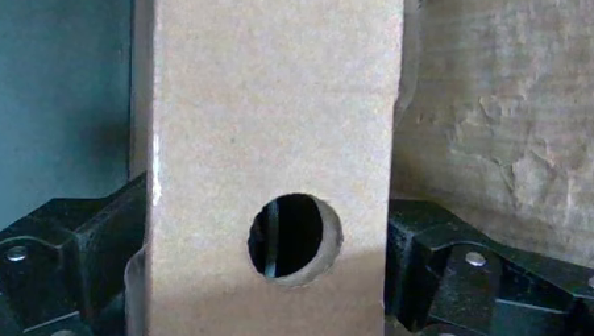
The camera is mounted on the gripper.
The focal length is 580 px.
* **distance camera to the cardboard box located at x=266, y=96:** 12 centimeters.
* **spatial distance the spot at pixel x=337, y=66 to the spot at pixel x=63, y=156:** 20 centimeters.
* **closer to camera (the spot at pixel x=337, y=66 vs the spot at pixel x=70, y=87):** The spot at pixel x=337, y=66.
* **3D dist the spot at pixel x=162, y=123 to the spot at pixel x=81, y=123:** 18 centimeters.
